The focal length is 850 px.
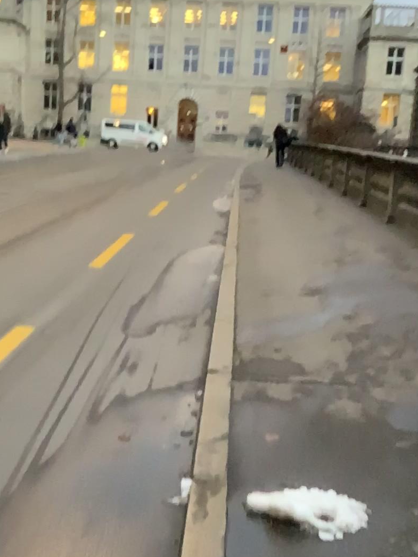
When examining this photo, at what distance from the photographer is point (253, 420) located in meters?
4.36

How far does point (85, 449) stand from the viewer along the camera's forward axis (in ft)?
13.3

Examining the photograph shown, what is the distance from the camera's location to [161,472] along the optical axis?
12.6 feet

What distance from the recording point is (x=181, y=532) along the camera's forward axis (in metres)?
3.18

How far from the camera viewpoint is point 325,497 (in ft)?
11.3

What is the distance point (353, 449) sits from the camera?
3.98 meters
